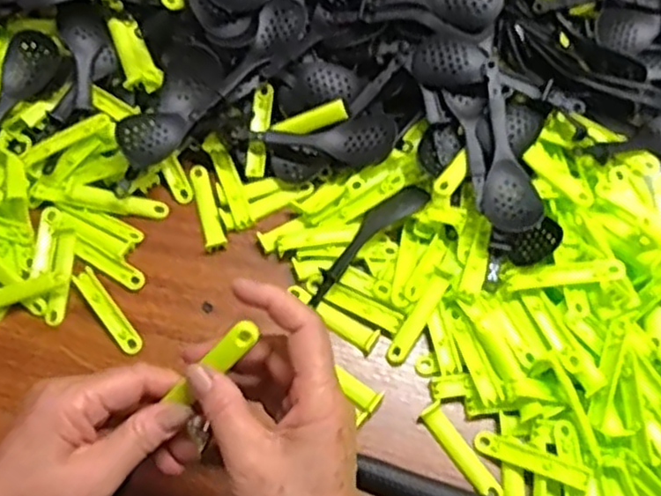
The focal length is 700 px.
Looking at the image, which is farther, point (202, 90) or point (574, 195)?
point (202, 90)

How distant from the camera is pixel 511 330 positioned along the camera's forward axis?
483 mm

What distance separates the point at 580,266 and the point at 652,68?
7.78 inches

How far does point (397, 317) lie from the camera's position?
503 mm

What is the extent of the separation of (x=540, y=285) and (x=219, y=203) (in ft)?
0.81

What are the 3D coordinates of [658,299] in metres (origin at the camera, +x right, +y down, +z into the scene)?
(0.220, 0.035, 0.470)

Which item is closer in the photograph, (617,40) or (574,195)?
(574,195)

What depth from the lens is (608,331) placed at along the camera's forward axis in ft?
1.52

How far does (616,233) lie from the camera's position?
1.614 feet

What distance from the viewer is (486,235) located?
0.51 metres

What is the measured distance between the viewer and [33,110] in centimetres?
56.4

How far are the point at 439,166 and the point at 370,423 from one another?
0.20 metres

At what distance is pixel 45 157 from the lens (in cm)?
55.1

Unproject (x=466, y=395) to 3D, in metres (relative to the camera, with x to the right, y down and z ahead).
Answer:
(0.094, 0.102, 0.478)

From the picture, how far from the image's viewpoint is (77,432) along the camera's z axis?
0.36 m

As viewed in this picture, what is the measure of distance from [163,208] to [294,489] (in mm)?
282

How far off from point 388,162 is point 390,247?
65 millimetres

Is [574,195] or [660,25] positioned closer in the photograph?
[574,195]

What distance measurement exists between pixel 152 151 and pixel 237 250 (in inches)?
3.89

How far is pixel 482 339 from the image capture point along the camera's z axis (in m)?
0.49

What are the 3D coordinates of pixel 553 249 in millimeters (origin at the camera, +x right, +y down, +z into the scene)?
(151, 3, 476)
